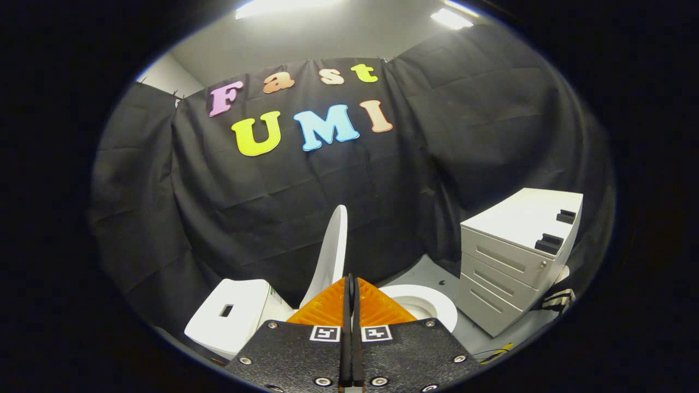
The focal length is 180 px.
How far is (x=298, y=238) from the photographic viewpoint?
953 millimetres

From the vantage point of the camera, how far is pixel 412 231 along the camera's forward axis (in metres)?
1.224

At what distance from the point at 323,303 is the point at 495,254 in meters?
0.517

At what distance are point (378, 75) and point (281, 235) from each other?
152.4cm

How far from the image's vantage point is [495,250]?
1.226ft

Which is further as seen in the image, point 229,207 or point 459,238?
point 459,238

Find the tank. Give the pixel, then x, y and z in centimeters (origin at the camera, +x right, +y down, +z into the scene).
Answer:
(229, 314), at (-28.5, 28.9, 25.1)

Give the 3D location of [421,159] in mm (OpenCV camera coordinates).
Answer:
(466, -350, 1144)

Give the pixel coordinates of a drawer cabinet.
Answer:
[516, 256]

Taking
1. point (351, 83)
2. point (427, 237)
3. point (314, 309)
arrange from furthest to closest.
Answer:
1. point (427, 237)
2. point (351, 83)
3. point (314, 309)

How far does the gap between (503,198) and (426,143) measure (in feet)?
2.195

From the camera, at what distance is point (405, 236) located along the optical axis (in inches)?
47.19

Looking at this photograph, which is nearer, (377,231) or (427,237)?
(377,231)

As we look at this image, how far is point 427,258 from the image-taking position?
1285 mm

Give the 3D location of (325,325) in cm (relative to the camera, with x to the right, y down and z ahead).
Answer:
(-1.5, 7.4, 7.3)

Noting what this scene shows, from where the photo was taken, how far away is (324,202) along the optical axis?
99.0cm

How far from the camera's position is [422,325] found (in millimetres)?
62

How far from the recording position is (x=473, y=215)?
101.3cm

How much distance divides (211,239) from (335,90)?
1.311 meters
